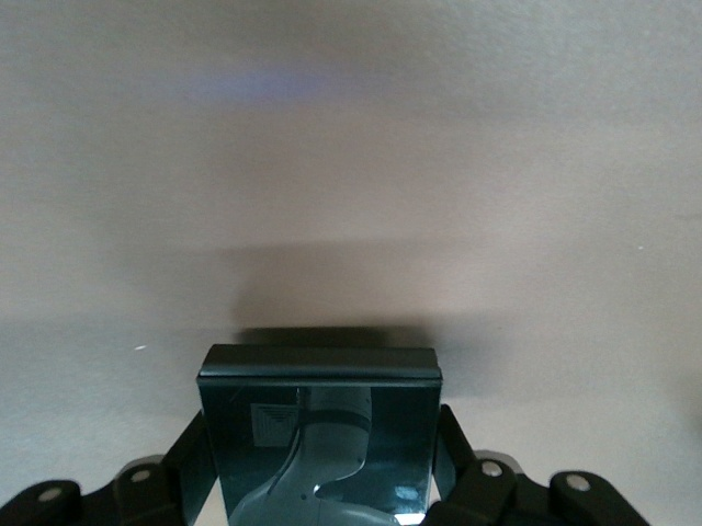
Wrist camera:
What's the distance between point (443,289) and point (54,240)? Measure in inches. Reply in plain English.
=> I'd say 4.6 inches.
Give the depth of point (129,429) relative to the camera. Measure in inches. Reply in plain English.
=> It's roughly 6.5 inches from the lens.
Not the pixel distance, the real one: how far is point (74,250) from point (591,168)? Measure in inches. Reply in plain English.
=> It's about 5.8 inches.
